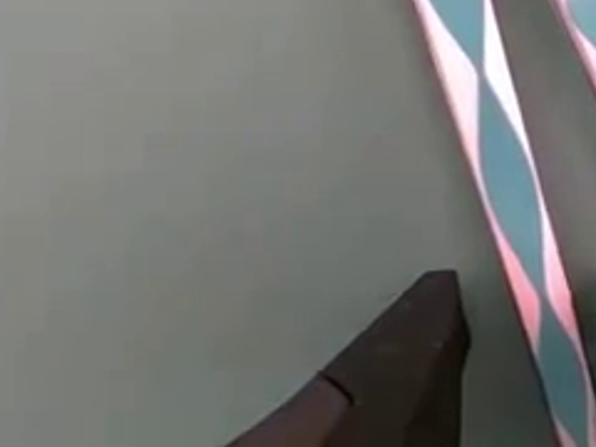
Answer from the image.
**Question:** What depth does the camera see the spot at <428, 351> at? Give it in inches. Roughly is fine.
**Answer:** 3 in

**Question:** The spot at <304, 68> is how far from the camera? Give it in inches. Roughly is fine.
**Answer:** 4 in

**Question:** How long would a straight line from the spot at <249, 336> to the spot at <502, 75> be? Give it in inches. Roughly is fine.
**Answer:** 2 in

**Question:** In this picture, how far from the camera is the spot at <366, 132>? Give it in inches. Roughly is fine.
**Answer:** 4 in

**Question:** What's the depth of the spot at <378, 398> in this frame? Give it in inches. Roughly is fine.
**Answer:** 3 in

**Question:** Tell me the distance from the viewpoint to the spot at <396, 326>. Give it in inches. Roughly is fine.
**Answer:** 3 in

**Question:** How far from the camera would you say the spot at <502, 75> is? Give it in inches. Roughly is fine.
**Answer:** 4 in

